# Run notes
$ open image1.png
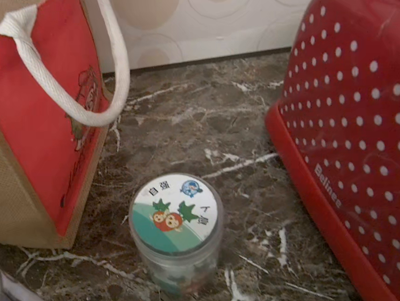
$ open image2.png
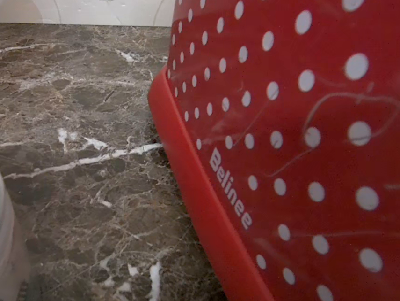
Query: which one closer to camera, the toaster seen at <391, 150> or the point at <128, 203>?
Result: the toaster seen at <391, 150>
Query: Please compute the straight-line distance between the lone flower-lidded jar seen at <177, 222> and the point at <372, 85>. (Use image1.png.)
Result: ~166 millimetres
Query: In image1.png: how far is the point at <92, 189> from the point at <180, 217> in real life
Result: ~174 millimetres
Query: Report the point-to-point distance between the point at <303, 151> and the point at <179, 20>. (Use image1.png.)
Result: ~298 millimetres
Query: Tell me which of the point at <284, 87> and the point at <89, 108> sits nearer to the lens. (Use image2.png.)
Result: the point at <284, 87>
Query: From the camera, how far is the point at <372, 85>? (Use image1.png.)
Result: ~267 millimetres
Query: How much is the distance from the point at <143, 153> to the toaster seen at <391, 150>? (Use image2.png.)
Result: ~172 millimetres
